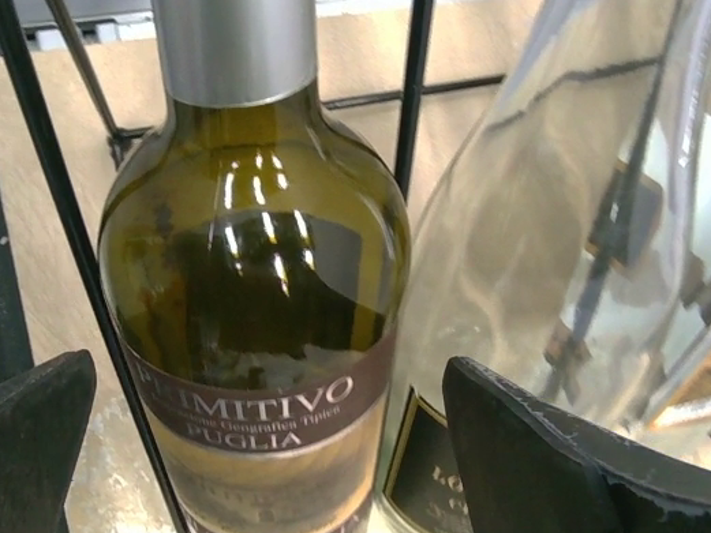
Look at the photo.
Between pixel (476, 499) and pixel (556, 494), the one more in the foreground is pixel (556, 494).
Between pixel (453, 139) and pixel (261, 29), the one more in the foreground is pixel (261, 29).
Between pixel (294, 180) and pixel (429, 107), the one more in the foreground is pixel (294, 180).
Taking depth into account, pixel (429, 107) and pixel (266, 27) are 9.6 in apart.
Along the camera's viewing axis, pixel (266, 27) is 3.7 in out.
The segment joining pixel (261, 29) and pixel (476, 499) has a length of 3.9 in.
As the crow flies, pixel (556, 494) to pixel (453, 139) is 10.3 in.
